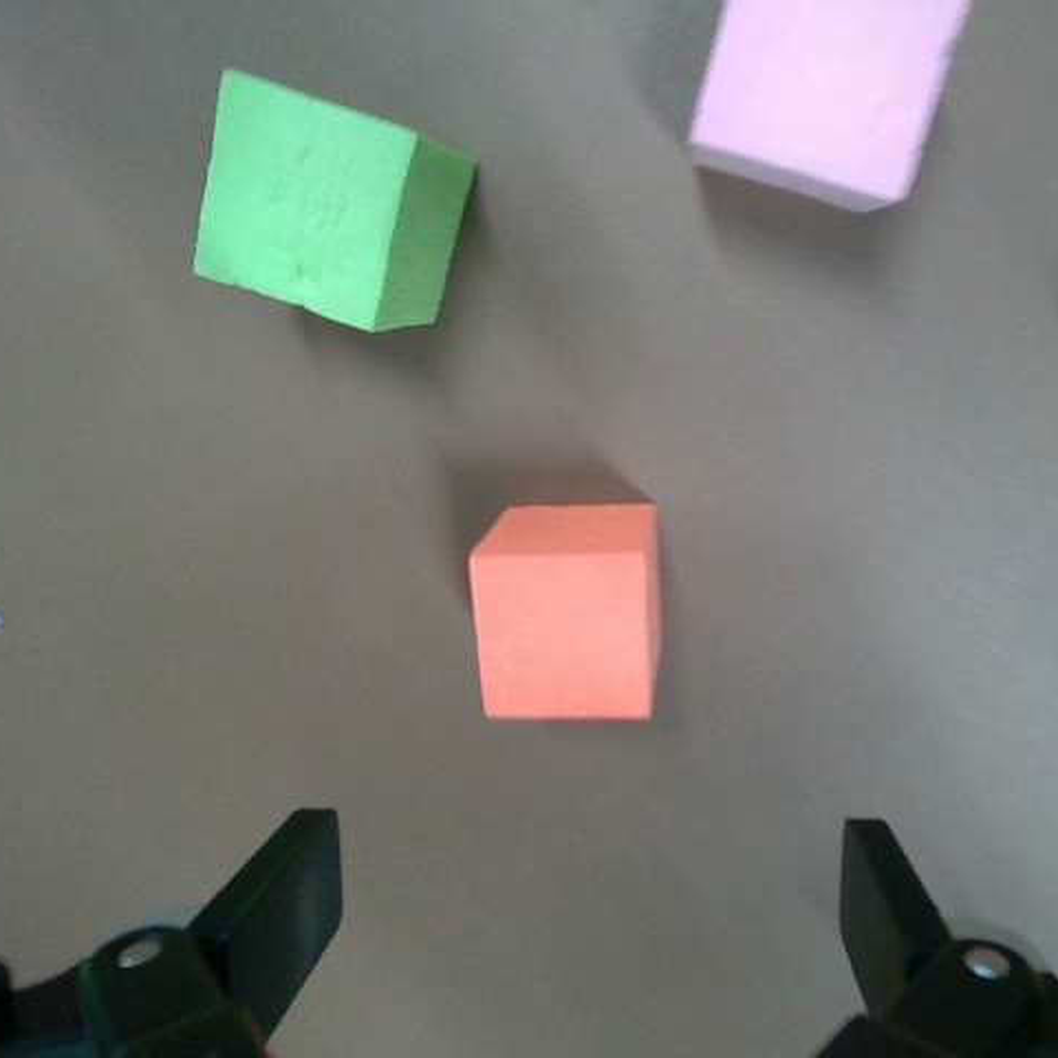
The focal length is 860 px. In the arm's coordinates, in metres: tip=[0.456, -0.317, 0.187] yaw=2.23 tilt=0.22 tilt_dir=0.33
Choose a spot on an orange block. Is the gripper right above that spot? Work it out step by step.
Orange block: at (569, 609)
Spot straight below the gripper: (641, 614)
Offset right in the image ~ -0.024 m
Offset up in the image ~ 0.002 m
Image right, in the arm's axes = (cos(yaw), sin(yaw)) = (cos(2.23), sin(2.23)) = (-0.612, 0.790)
Image up, in the arm's axes = (-sin(yaw), cos(yaw)) = (-0.790, -0.612)
Move = offset right * image right + offset up * image up = -0.024 * (-0.612, 0.790) + 0.002 * (-0.790, -0.612) = (0.013, -0.020) m
Goal = tip + move = (0.456, -0.317) + (0.013, -0.020) = (0.469, -0.337) m
Length of the move = sqrt(0.013**2 + (-0.020)**2) = 0.024 m
Lined up (within 0.02 m)? 0.024 >= 0.02, so no
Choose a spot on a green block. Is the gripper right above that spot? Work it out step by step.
Green block: at (329, 197)
Spot straight below the gripper: (641, 614)
Offset right in the image ~ -0.091 m
Offset up in the image ~ 0.132 m
Image right, in the arm's axes = (cos(yaw), sin(yaw)) = (cos(2.23), sin(2.23)) = (-0.612, 0.790)
Image up, in the arm's axes = (-sin(yaw), cos(yaw)) = (-0.790, -0.612)
Move = offset right * image right + offset up * image up = -0.091 * (-0.612, 0.790) + 0.132 * (-0.790, -0.612) = (-0.049, -0.153) m
Goal = tip + move = (0.456, -0.317) + (-0.049, -0.153) = (0.407, -0.470) m
Length of the move = sqrt((-0.049)**2 + (-0.153)**2) = 0.161 m
Lined up (within 0.02 m)? 0.161 >= 0.02, so no
